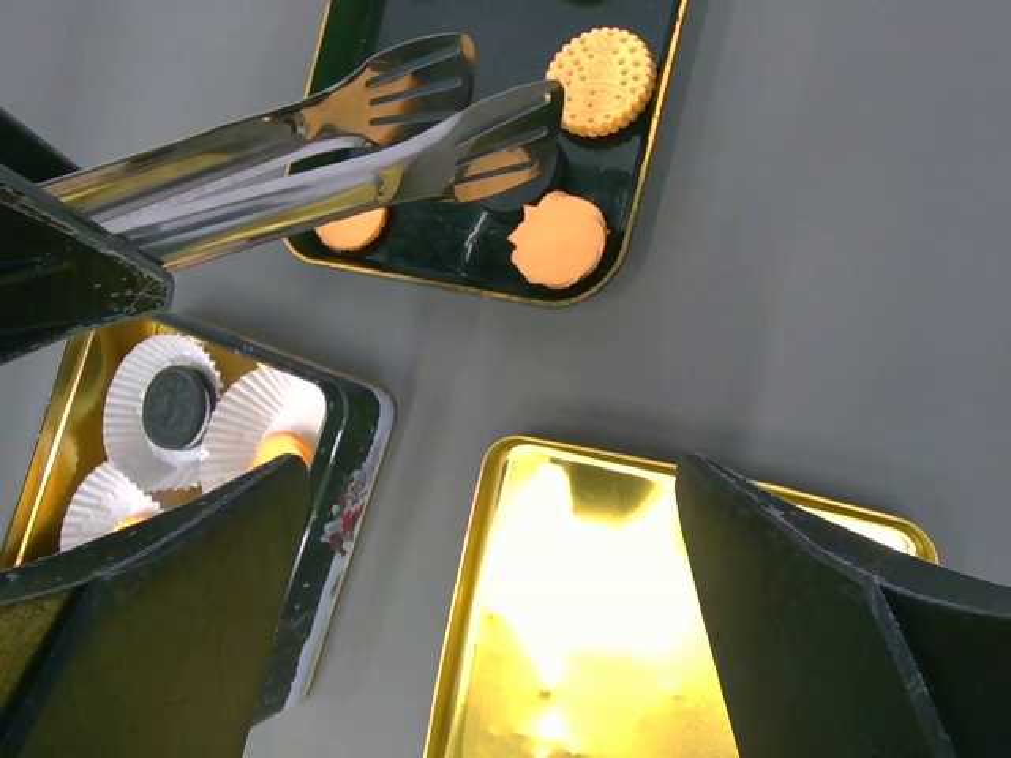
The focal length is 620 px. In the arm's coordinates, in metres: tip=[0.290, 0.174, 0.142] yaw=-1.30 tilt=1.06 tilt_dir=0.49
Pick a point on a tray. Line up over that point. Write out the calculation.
Tray: pixel (624, 166)
Spot straight below the gripper: (598, 472)
Offset right in the image ≈ 0.016 m
Offset up in the image ≈ 0.135 m
Image right, in the arm's axes = (cos(yaw), sin(yaw)) = (cos(-1.30), sin(-1.30)) = (0.267, -0.964)
Image up, in the arm's axes = (-sin(yaw), cos(yaw)) = (0.964, 0.267)
Move = offset right × image right + offset up × image up = 0.016 × (0.267, -0.964) + 0.135 × (0.964, 0.267) = (0.134, 0.021) m
Target = tip + move = (0.290, 0.174) + (0.134, 0.021) = (0.424, 0.195) m
Distance to move = √(0.134² + 0.021²) = 0.136 m
Already lined up (within 0.02 m)? 0.136 ≥ 0.02, so no
